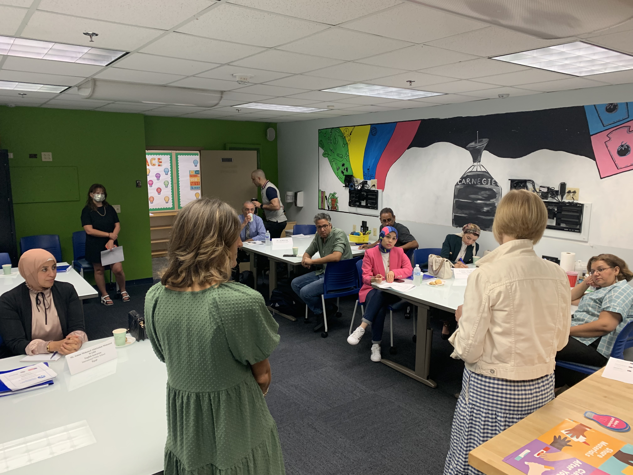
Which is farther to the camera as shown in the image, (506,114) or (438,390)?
(506,114)

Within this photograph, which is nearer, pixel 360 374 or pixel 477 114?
pixel 360 374

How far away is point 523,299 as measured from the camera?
1735mm

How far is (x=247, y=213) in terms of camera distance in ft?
21.1

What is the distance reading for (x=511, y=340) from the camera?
177cm

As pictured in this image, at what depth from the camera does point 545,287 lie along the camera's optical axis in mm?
1769

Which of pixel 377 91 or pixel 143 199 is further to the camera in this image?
pixel 143 199

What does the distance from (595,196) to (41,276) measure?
4904mm

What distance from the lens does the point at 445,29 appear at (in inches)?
98.7

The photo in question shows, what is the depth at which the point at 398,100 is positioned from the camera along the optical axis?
5.34 meters

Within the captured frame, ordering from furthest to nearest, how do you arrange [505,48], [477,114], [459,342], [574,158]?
[477,114]
[574,158]
[505,48]
[459,342]

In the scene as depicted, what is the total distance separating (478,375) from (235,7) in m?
2.08

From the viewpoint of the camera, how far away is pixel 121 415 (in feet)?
5.92

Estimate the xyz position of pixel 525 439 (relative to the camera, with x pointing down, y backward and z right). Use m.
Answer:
(0.71, -1.53, 0.73)

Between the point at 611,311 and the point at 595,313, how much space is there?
0.20m

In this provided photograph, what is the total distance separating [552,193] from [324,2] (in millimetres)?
3764

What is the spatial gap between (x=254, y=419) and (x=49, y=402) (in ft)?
3.42

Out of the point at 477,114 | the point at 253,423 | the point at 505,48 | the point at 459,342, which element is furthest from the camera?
the point at 477,114

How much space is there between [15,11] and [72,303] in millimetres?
1656

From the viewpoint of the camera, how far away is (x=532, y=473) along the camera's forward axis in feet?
4.41

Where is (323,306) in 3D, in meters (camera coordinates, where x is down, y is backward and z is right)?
(0.77, -4.84, 0.08)

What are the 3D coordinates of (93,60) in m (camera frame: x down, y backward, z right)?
(-1.37, -3.39, -1.73)

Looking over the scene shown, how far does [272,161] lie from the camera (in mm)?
8961
